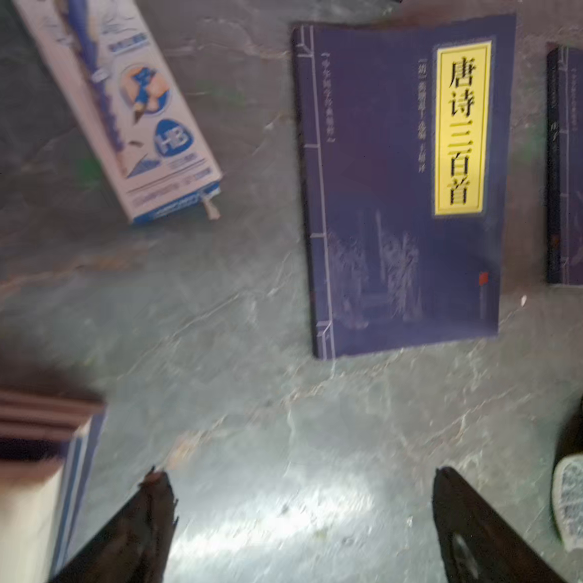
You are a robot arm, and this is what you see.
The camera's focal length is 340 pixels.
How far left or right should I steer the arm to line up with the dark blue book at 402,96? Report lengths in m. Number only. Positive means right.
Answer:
0.062
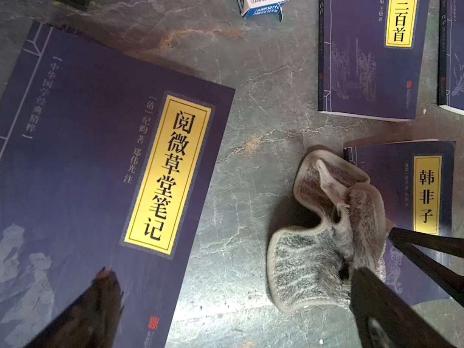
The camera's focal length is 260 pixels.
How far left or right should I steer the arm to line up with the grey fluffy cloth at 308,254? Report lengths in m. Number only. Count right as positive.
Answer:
0.072
